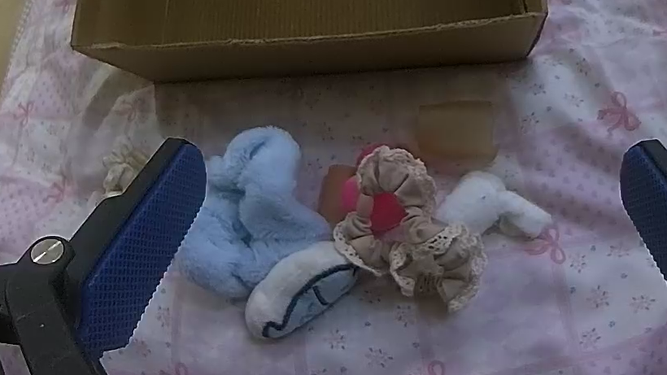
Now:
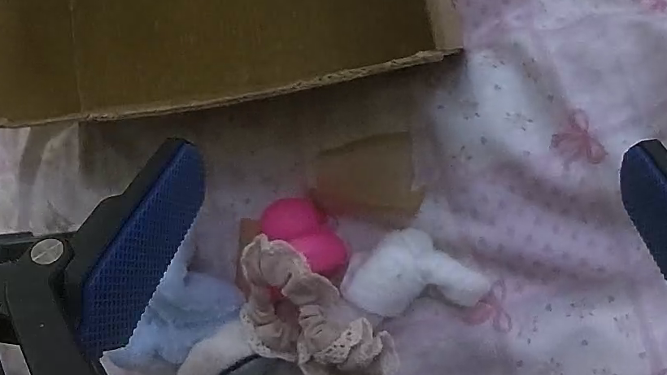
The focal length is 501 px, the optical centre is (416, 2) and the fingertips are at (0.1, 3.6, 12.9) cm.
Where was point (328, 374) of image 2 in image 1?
[416, 282]
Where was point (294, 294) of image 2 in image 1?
[405, 195]
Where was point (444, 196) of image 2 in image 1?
[514, 152]
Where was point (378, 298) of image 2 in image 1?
[464, 216]
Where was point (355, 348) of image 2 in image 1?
[456, 239]
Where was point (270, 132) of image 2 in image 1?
[364, 100]
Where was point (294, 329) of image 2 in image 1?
[385, 244]
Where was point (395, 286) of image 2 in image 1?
[480, 206]
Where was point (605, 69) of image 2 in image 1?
[637, 69]
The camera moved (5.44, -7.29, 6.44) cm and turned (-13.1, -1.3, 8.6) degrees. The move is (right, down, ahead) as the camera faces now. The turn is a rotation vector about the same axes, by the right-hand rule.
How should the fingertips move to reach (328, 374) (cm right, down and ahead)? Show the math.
Same point in image 1: (416, 282)
Lens distortion: too large to triangulate
Depth by eye ≈ 15.7 cm
Right of the camera ≈ -3.5 cm
Down from the camera ≈ 14.8 cm
From the fingertips = (right, down, depth) − fingertips = (-3.5, 14.8, 15.7) − (0.1, 3.6, 12.9) = (-3.6, 11.2, 2.8) cm
Would closing now pinch that exact spot? no
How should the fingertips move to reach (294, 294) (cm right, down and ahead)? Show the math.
Same point in image 1: (405, 195)
Lens distortion: too large to triangulate
Depth by eye ≈ 15.9 cm
Right of the camera ≈ -4.5 cm
Down from the camera ≈ 10.8 cm
From the fingertips = (right, down, depth) − fingertips = (-4.5, 10.8, 15.9) − (0.1, 3.6, 12.9) = (-4.6, 7.2, 3.0) cm
Would closing now pinch that exact spot? no
